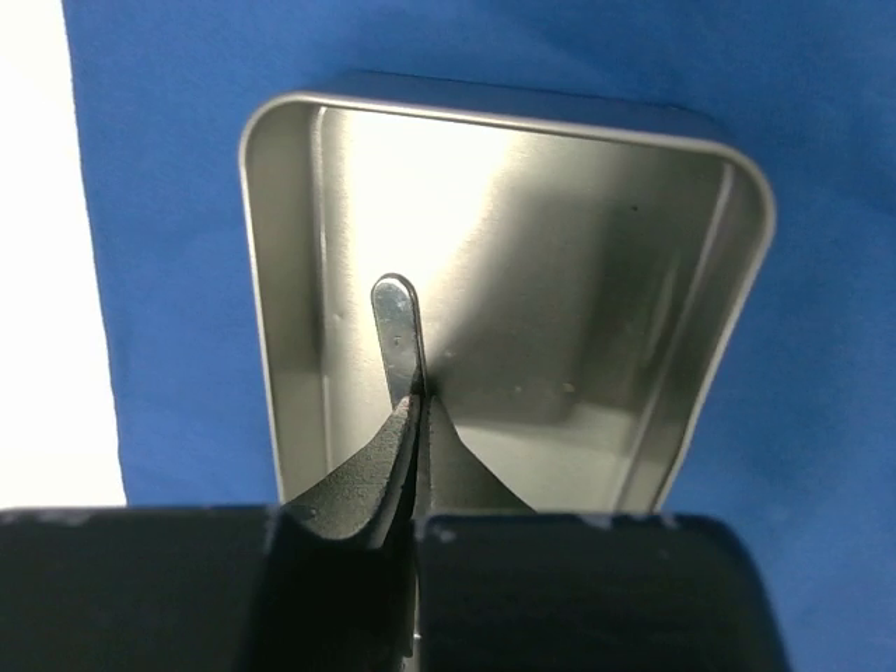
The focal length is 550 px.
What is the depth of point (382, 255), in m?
0.131
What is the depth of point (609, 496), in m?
0.154
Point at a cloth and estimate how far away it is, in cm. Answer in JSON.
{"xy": [791, 462], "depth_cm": 13.4}
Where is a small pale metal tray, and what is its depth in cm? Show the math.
Position in the image: (577, 238)
Opposite edges: (255, 282), (740, 304)
Span in the image = √((740 - 255)² + (304 - 282)²) = 485 px
Actual span ≈ 9.3 cm
Distance from the camera = focal length · actual span / span in the image = 550 · 9.3 / 485 = 10.5 cm
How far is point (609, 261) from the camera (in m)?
0.118
